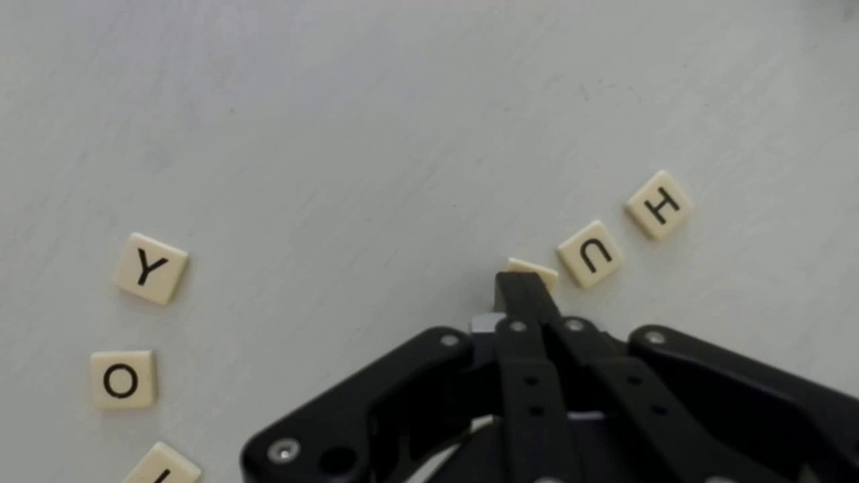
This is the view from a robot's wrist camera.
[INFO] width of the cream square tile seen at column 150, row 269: 19 mm
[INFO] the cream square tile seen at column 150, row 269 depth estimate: 161 mm
